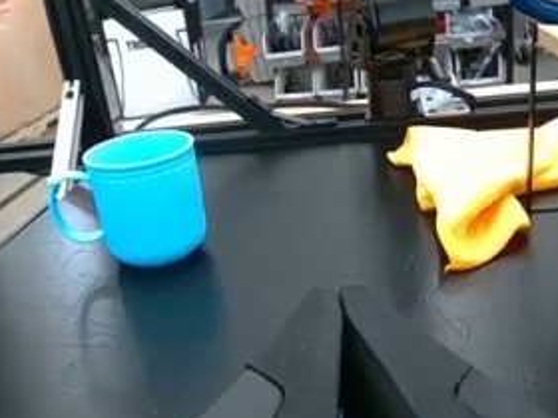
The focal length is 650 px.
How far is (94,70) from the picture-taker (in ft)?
2.542

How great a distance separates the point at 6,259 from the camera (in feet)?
1.882

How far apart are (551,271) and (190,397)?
251mm

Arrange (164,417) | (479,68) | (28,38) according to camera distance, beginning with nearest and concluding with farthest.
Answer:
(164,417)
(479,68)
(28,38)

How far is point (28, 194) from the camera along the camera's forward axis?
330.6 centimetres

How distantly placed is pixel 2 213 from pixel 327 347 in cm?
329.6

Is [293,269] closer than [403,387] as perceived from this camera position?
No

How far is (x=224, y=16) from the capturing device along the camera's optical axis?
337.9 cm

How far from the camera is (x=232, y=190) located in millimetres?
660

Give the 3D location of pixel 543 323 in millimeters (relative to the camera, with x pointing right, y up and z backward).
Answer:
(157, -68, -385)

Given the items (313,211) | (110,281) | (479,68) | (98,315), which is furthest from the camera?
(479,68)

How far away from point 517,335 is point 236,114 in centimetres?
48.7

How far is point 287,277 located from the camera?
18.83 inches

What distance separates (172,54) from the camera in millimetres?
763

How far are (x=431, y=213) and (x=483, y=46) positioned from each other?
2515 millimetres

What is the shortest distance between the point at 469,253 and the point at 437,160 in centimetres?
14.7

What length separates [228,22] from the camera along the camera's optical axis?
331.3 centimetres

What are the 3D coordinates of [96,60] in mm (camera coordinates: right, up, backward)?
(-221, 180, -775)

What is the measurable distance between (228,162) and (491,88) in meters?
0.329

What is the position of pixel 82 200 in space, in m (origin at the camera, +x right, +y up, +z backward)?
(-0.212, 0.010, -0.691)

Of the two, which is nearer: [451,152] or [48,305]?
[48,305]

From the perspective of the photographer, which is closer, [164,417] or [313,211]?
[164,417]

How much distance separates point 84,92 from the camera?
0.778m
